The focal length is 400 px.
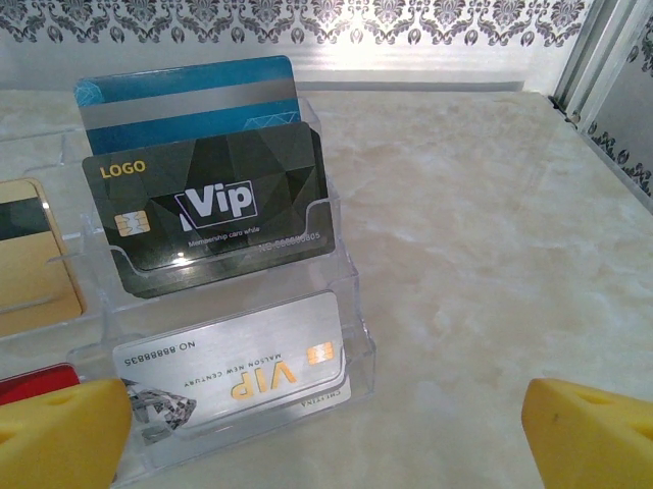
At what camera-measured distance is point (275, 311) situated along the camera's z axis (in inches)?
6.29

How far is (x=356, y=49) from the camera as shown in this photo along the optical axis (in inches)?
16.20

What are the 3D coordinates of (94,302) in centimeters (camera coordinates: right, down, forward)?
(-9.0, 2.1, 15.4)

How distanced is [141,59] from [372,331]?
377 mm

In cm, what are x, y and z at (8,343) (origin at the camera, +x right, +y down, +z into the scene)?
(-15.7, 4.7, 19.6)

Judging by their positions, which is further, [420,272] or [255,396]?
[420,272]

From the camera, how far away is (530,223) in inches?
10.77

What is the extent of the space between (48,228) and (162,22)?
32.6cm

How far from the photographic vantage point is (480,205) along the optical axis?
286 millimetres

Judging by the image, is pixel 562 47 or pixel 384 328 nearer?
pixel 384 328

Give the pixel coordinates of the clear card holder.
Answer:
(352,295)

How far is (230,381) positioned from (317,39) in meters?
0.360

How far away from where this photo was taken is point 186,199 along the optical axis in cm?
15.5

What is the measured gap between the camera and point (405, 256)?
24.7cm

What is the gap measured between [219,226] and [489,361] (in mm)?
145

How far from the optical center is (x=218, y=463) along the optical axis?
163 mm

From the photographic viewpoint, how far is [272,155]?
16.1 cm

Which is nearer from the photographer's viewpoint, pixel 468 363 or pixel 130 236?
pixel 130 236
